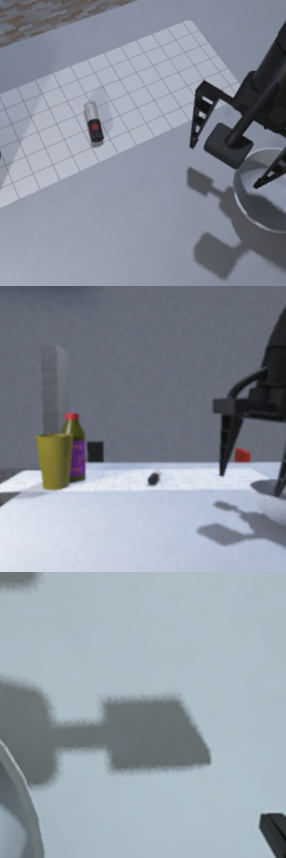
camera range to the spot at <141, 825>	154 millimetres
distance camera to the spot at <79, 709>	151 millimetres
estimated depth of the spot at <107, 685>	153 millimetres
